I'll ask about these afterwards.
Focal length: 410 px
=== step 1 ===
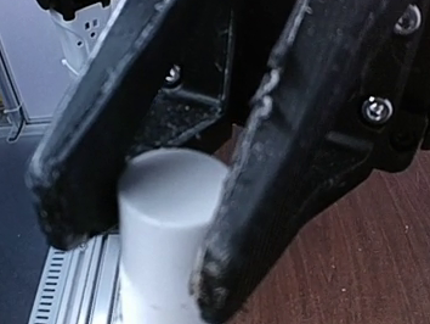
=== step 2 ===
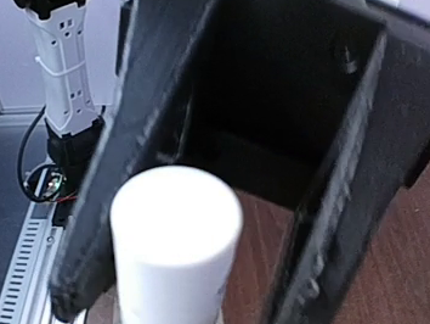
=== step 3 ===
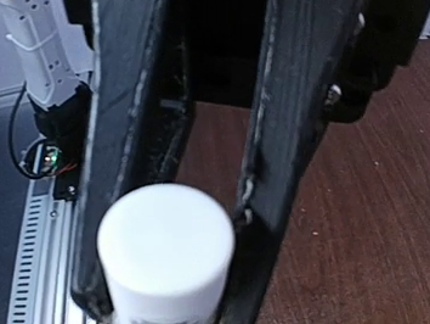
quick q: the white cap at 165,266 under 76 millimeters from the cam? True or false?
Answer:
true
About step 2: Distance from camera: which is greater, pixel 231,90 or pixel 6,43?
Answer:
pixel 6,43
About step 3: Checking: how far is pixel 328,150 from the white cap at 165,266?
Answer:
593 millimeters
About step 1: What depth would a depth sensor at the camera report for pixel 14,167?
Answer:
717 millimeters
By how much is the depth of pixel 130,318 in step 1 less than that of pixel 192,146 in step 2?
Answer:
66 millimeters
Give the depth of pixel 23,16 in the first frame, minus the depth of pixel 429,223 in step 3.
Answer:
162 millimeters
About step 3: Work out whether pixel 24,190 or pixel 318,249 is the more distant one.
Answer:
pixel 24,190
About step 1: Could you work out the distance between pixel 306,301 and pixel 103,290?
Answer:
267 millimeters
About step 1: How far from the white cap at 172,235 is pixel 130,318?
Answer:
24 millimeters
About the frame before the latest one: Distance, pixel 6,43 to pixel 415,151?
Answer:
800 millimeters
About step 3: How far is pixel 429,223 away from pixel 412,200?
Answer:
42 millimeters
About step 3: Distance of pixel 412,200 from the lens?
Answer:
537 millimeters
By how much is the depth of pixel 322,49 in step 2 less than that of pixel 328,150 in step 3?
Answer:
513 millimeters
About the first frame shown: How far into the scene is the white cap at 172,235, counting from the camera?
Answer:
48 millimeters
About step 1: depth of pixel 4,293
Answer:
515 millimeters
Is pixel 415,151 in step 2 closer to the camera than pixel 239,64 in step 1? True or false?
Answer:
true
